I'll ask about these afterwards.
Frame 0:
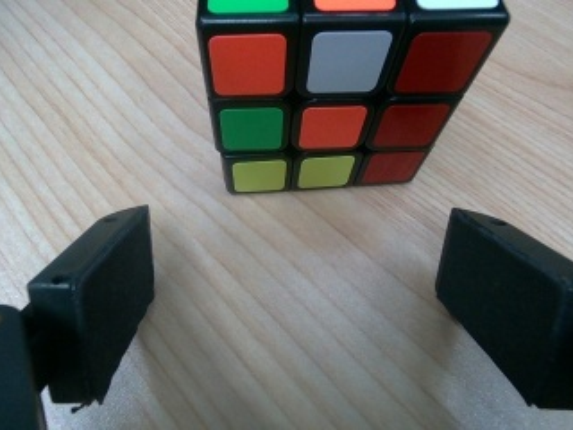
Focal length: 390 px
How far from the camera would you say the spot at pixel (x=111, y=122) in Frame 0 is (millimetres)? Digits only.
125
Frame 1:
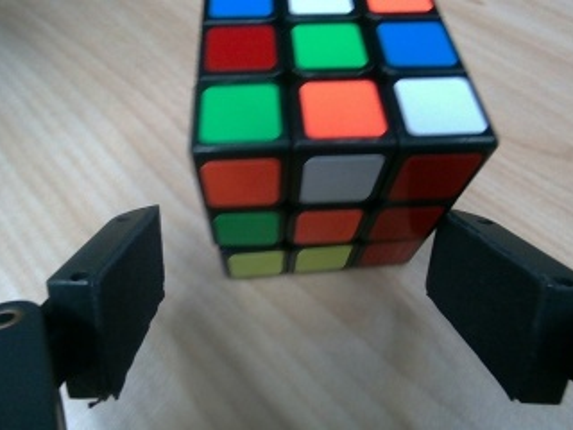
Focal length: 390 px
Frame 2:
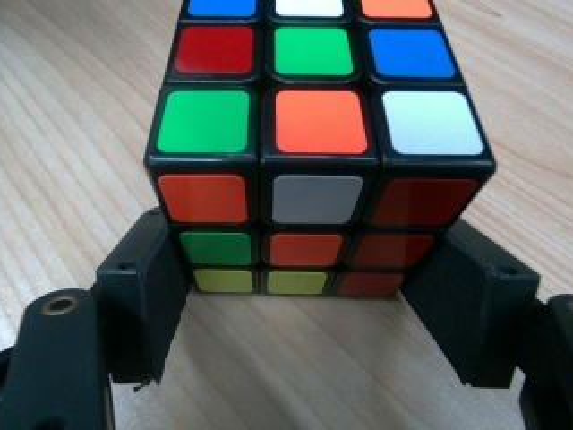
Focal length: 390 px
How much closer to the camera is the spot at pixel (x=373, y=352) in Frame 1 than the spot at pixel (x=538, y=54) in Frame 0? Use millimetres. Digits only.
46
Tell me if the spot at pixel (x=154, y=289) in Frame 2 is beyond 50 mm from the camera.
Yes.
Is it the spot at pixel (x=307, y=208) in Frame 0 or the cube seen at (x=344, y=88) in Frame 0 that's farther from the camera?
spot at pixel (x=307, y=208) in Frame 0
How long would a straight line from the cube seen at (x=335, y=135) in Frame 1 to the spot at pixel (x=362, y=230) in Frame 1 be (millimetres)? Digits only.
33
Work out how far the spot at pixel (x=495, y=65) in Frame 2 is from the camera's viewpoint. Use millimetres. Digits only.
169
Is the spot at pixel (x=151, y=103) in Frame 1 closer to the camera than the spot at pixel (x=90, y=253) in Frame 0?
No.
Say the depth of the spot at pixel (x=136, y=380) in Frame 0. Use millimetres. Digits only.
89
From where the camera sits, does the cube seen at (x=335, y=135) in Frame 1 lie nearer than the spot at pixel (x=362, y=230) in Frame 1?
Yes.
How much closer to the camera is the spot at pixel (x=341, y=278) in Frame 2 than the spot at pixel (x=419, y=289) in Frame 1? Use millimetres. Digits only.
29
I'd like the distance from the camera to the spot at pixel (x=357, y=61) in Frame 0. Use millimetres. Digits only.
71
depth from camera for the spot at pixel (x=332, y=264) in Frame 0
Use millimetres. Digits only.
107
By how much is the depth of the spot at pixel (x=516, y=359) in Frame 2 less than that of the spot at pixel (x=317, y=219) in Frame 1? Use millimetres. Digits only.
22
